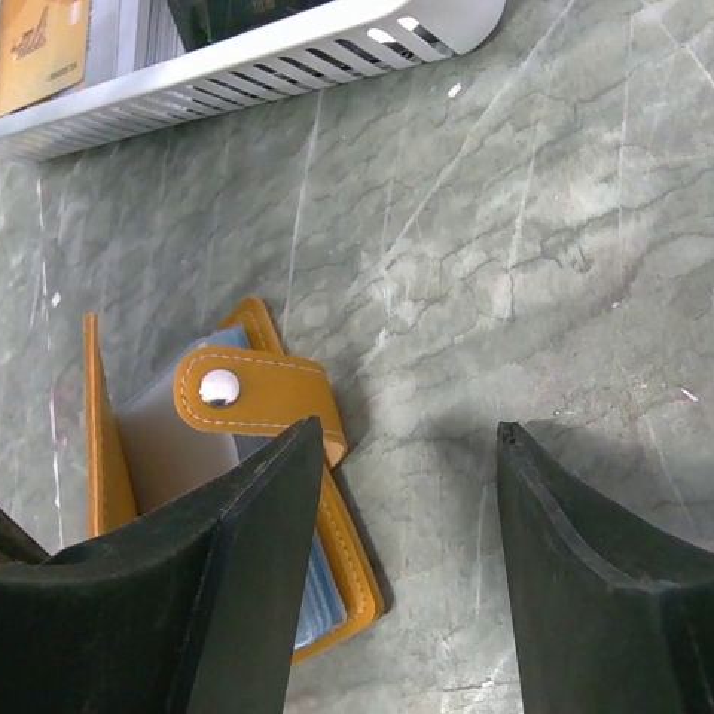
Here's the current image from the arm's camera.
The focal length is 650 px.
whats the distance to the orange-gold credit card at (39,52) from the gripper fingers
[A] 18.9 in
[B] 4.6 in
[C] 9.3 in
[C] 9.3 in

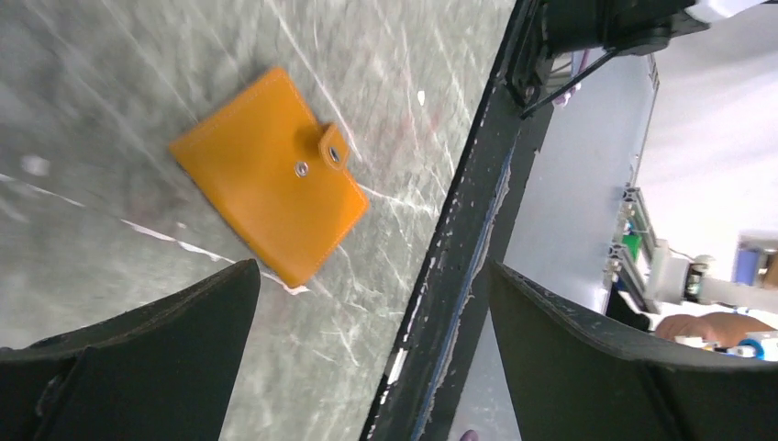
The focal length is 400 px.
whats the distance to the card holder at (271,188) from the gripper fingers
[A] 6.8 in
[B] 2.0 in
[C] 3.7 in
[C] 3.7 in

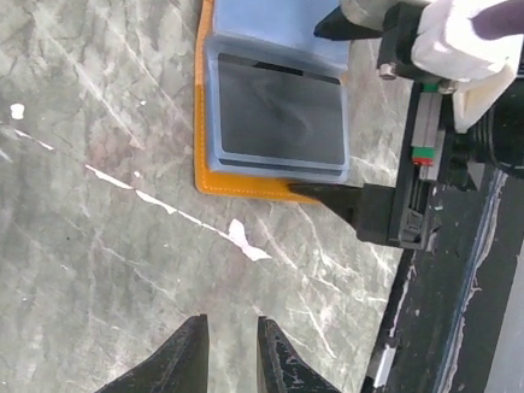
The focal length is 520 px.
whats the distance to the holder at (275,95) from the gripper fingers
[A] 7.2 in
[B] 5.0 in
[A] 7.2 in

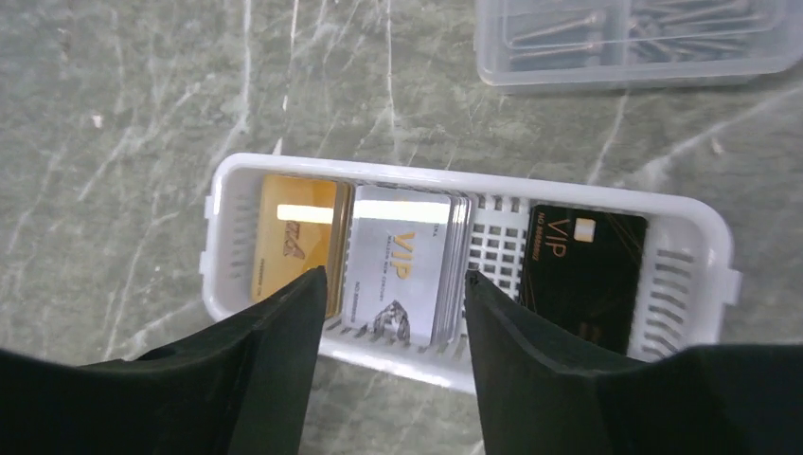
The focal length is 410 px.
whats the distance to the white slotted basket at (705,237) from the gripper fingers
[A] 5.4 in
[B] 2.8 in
[A] 5.4 in

